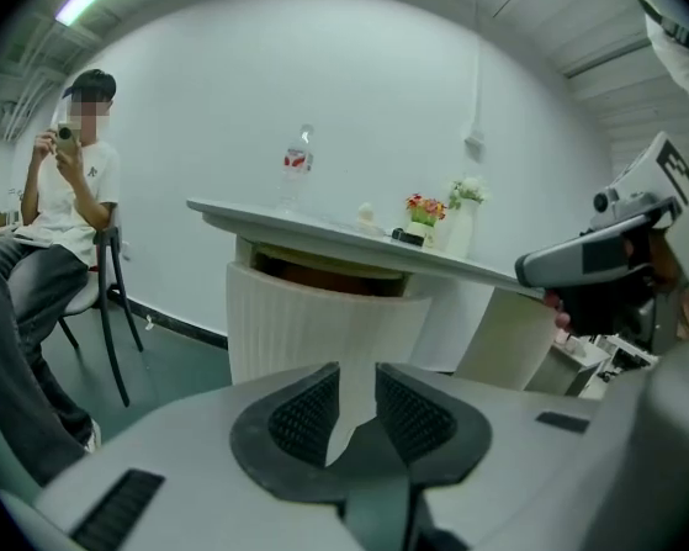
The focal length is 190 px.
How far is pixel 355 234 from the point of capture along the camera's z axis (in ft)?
0.478

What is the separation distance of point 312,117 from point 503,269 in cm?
118.8

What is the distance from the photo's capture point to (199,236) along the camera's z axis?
0.747 m

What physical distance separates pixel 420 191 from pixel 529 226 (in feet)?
2.356

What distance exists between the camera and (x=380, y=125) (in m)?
0.637

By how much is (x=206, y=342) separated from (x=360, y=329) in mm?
1120

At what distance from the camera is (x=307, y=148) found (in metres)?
0.385

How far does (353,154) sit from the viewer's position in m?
0.671

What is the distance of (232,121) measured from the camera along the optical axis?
0.613 m

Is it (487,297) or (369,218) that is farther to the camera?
(487,297)

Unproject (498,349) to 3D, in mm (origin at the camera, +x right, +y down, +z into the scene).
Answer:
(536, 266, 508)

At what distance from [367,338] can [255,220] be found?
0.153m

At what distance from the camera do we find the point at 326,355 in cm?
18.2

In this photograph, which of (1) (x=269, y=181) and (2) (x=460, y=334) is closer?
(1) (x=269, y=181)

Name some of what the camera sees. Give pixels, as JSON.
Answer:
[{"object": "water bottle", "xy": [296, 159]}, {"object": "seated person", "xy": [49, 227]}]

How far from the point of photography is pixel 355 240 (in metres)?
0.148

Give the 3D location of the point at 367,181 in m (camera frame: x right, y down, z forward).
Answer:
(0.092, -0.382, 0.701)
